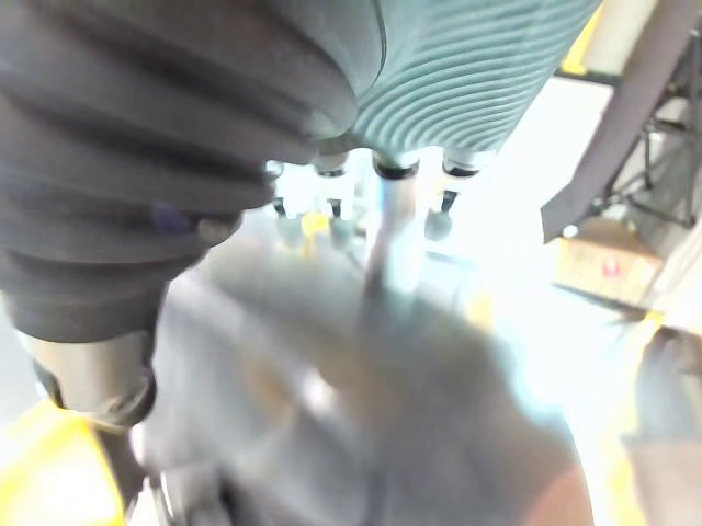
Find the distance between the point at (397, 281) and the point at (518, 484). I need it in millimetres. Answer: That's roughly 97 millimetres.
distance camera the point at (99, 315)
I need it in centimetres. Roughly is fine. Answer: Roughly 7 centimetres from the viewpoint.
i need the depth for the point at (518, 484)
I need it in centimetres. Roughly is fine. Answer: It's 12 centimetres away.
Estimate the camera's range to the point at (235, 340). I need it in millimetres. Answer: Approximately 148 millimetres.
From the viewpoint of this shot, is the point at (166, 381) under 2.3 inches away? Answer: No.
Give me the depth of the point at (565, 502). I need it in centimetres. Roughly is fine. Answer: It's about 11 centimetres away.
